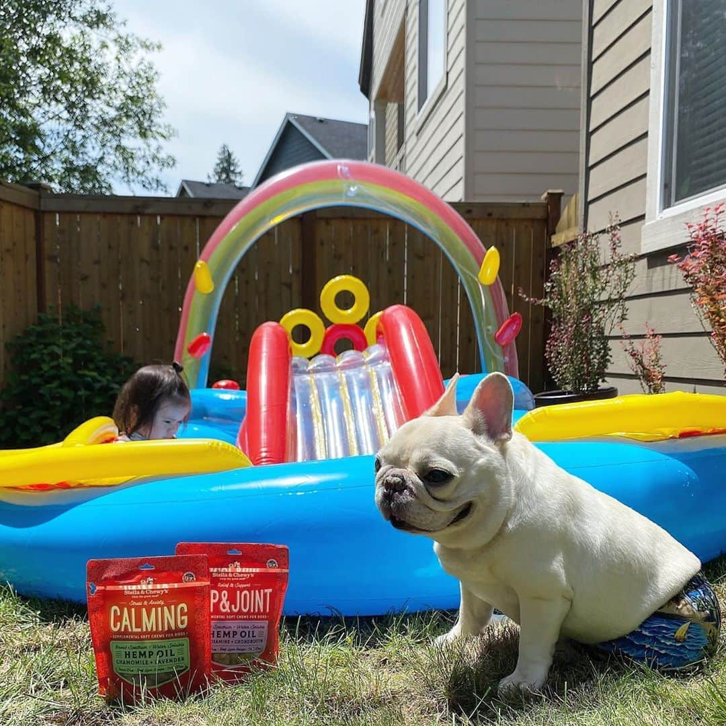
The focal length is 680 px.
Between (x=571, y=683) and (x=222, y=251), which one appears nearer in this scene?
(x=571, y=683)

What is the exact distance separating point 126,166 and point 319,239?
9.92 m

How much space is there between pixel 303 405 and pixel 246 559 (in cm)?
207

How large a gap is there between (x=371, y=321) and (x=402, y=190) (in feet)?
3.01

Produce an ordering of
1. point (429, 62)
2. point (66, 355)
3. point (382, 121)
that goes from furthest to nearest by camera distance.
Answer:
point (382, 121) > point (429, 62) > point (66, 355)

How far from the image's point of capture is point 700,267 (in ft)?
10.3

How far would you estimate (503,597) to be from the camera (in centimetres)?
169

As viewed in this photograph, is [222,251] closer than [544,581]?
No

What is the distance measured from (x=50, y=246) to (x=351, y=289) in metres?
3.53

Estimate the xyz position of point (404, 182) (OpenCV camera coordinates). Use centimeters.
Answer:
(28, -123, 464)

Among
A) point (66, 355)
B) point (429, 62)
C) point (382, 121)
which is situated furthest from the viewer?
point (382, 121)

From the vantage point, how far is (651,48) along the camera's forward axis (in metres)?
4.19

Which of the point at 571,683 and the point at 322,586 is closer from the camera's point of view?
the point at 571,683

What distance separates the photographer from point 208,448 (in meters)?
2.36

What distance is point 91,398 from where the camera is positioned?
6211 mm

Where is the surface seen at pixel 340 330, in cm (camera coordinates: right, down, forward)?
(-17, -24, 498)

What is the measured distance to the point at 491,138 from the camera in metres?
6.98

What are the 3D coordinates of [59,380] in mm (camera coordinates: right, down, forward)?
(-2733, 160, 6113)

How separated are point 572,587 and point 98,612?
47.0 inches

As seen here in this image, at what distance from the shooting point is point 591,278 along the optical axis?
4949 mm

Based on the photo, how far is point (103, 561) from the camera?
1.76 metres

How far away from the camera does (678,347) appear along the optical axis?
399 centimetres

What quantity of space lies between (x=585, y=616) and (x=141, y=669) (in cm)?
114
